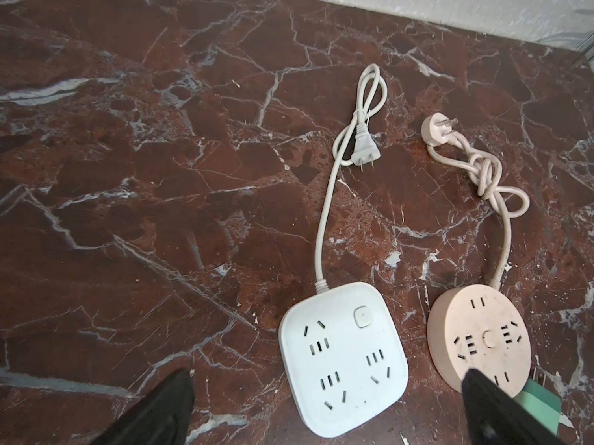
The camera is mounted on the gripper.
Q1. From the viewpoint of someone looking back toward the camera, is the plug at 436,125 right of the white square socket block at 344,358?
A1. no

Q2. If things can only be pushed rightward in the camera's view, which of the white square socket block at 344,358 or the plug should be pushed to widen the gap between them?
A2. the plug

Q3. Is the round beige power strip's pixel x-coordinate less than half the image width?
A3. no

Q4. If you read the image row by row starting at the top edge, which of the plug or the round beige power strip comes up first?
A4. the plug

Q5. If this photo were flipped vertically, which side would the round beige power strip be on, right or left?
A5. right

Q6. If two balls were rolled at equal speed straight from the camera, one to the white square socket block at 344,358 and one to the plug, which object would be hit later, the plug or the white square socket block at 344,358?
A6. the plug

